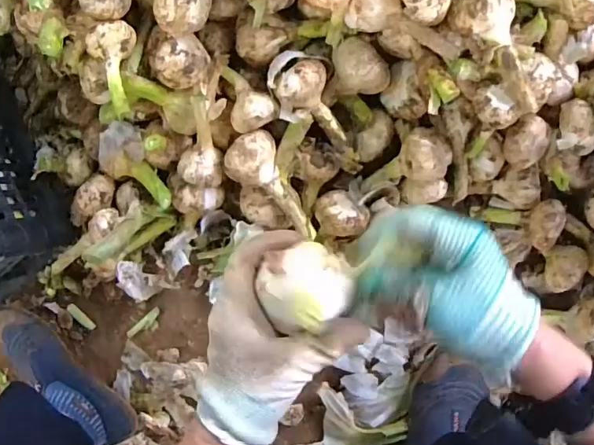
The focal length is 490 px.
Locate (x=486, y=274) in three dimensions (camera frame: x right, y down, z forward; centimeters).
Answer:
(10.7, 3.2, 26.0)

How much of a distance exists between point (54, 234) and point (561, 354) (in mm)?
538

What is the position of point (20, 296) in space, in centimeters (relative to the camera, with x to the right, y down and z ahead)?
(-37.0, 10.9, 57.0)

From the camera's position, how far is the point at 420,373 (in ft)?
1.701

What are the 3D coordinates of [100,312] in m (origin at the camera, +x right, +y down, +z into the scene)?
(-0.247, 0.118, 0.569)

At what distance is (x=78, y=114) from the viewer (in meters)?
0.496

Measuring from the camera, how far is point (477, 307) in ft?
0.835

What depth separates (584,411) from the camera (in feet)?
0.838

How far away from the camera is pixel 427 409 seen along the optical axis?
483mm

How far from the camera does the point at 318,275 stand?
0.283 m

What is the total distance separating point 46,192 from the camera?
0.536 m

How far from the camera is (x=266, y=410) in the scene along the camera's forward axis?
27.8 centimetres

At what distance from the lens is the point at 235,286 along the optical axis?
0.295 m
